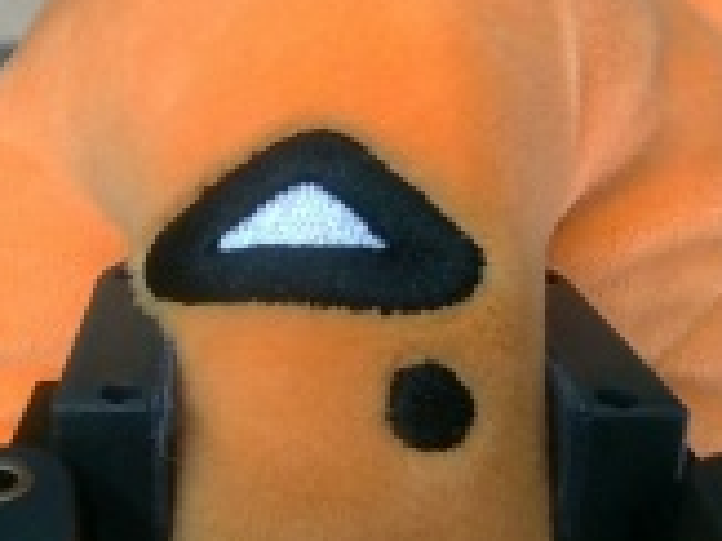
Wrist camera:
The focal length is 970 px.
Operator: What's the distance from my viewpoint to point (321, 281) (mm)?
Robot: ~81 mm
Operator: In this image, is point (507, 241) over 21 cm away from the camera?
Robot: no
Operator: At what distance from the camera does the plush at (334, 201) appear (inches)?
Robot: ~3.3 in
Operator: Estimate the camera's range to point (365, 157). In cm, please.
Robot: ~8.4 cm
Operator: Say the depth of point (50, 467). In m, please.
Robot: ~0.070 m
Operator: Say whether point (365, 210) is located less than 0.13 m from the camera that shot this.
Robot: yes
